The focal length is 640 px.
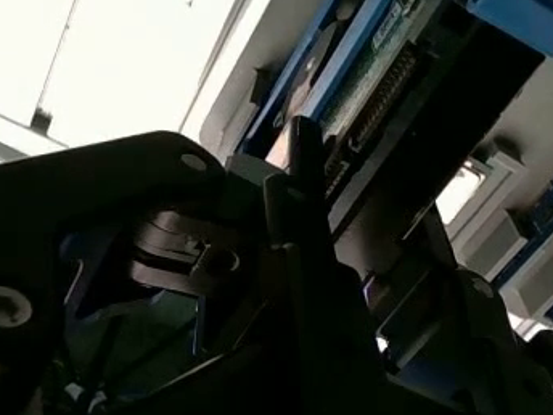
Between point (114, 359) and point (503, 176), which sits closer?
point (503, 176)

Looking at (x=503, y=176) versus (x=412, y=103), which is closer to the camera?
(x=412, y=103)

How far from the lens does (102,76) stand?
29.5cm

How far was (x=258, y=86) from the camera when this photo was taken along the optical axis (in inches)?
11.15

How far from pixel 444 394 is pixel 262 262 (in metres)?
0.040

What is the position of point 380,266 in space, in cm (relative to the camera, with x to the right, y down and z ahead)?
(2.2, 1.2, 13.4)

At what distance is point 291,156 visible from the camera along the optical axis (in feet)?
0.438

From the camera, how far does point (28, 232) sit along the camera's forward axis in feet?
0.270

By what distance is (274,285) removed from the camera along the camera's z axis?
94 millimetres

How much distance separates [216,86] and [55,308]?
0.230 m

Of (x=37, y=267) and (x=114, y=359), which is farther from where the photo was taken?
(x=114, y=359)

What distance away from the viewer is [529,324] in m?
0.351

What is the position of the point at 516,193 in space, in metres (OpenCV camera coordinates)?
(0.116, -0.007, 0.304)

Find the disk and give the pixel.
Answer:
[405,57]

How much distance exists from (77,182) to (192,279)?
28 mm

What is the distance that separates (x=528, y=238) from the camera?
29.3 centimetres

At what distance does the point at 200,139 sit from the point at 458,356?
21.3 cm

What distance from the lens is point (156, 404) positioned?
7.3cm
